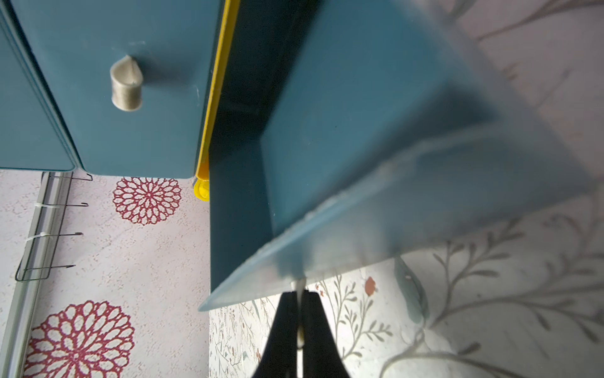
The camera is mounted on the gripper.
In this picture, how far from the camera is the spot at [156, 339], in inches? The distance from the camera to the spot at [156, 339] is 22.4 in.
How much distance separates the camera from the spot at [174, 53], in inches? Measured from the camera, the spot at [174, 53] is 4.2 in away.
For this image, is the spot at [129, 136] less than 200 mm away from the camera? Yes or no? yes
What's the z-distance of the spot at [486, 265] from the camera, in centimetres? The spot at [486, 265] is at a depth of 7.3 cm.
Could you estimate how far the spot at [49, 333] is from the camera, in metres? Along the camera's viewing axis, the spot at [49, 333] is 0.478 m out.
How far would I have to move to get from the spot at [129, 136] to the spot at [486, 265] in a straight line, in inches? The real-world distance between the spot at [129, 136] and the spot at [486, 265] is approximately 7.8 in.
